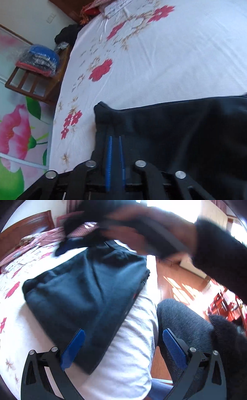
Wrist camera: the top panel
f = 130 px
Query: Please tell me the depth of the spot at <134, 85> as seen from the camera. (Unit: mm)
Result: about 282 mm
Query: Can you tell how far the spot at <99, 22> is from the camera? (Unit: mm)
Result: about 797 mm
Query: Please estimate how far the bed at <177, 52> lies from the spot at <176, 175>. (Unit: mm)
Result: about 247 mm
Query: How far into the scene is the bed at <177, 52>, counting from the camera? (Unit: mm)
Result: about 243 mm
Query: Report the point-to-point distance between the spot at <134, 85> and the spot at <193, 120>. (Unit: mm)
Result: about 153 mm
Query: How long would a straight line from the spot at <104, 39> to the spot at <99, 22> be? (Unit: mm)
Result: about 389 mm
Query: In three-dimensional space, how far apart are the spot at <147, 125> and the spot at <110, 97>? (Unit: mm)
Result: about 139 mm
